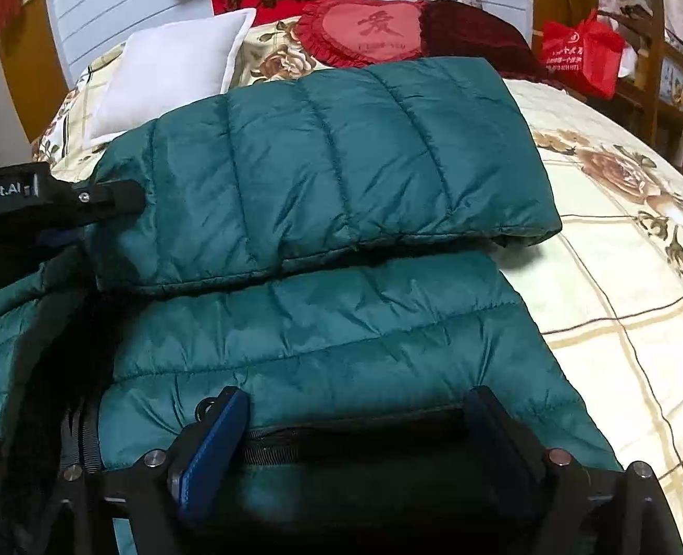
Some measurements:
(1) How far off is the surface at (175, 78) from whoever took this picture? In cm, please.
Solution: 57.5 cm
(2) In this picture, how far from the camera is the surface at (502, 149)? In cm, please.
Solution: 14.7 cm
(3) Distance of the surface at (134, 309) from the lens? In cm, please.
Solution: 14.7 cm
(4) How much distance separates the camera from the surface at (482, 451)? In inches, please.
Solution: 3.3 in
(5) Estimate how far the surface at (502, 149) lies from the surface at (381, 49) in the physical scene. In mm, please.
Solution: 871 mm
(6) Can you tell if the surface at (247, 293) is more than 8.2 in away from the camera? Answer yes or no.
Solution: no
